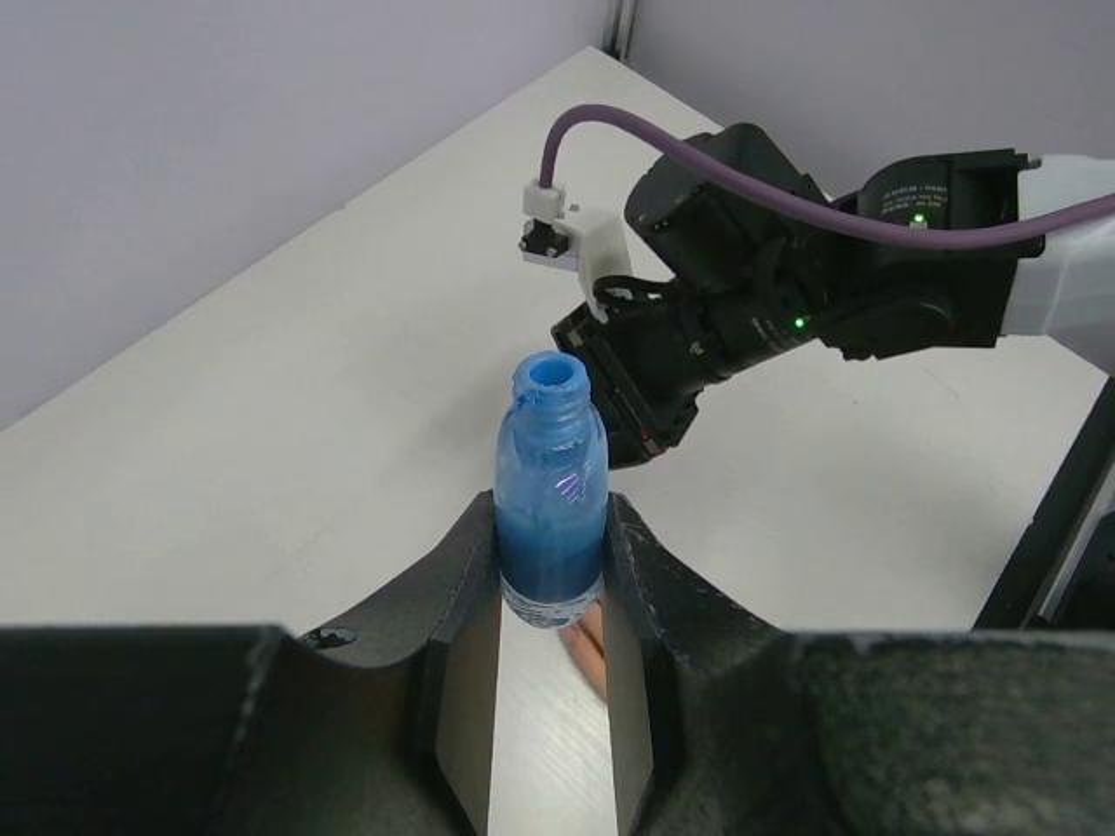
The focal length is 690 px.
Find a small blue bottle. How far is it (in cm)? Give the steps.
Location: (551, 451)
Opposite edges: (495, 489), (607, 489)
Size in pixels = 607 - 495 = 112 px
Actual size ≈ 1.9 cm
Depth = focal length · actual size / size in pixels = 690 · 1.9 / 112 = 11.7 cm
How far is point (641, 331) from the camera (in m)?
0.378
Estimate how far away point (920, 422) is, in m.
0.642
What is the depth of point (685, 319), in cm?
36.2
